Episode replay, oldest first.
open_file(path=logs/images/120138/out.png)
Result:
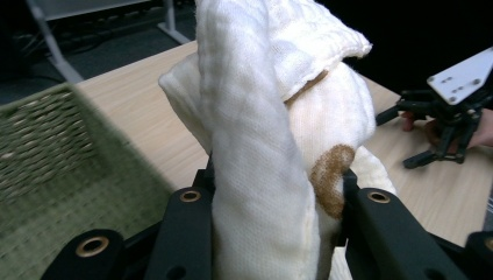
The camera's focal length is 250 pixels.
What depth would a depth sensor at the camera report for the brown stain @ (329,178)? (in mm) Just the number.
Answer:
77
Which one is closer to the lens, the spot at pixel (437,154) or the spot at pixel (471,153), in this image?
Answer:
spot at pixel (437,154)
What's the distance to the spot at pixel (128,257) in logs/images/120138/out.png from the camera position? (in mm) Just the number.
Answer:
64
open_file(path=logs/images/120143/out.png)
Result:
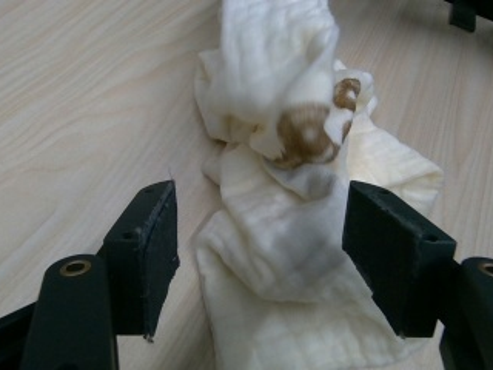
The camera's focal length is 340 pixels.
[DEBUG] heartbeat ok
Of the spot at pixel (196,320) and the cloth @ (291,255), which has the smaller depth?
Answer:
cloth @ (291,255)
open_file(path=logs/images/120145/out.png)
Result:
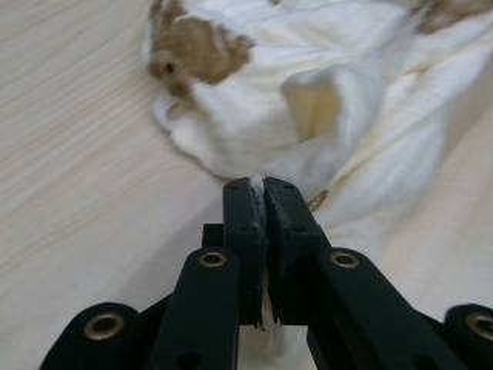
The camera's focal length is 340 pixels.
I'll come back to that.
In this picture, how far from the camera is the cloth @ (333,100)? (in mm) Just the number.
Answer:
122
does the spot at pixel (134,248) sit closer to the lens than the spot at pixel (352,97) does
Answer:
No.
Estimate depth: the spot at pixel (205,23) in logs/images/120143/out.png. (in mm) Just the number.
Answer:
226
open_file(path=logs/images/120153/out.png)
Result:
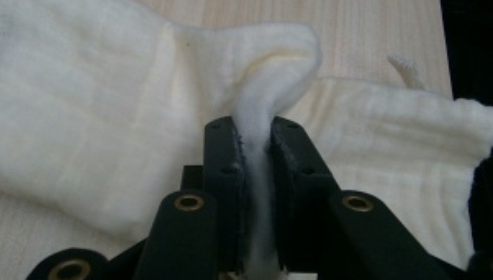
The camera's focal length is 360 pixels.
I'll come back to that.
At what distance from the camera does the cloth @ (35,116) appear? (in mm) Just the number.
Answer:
94
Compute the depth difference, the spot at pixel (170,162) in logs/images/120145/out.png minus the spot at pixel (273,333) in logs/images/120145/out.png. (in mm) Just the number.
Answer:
68
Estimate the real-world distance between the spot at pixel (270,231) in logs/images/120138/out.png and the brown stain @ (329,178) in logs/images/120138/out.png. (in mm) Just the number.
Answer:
29
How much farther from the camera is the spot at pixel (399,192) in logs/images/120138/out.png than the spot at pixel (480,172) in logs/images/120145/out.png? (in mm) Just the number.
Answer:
191
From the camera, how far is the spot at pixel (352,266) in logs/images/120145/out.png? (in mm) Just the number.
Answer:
72
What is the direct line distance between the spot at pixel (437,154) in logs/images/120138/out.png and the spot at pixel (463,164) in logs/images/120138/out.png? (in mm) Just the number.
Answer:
105
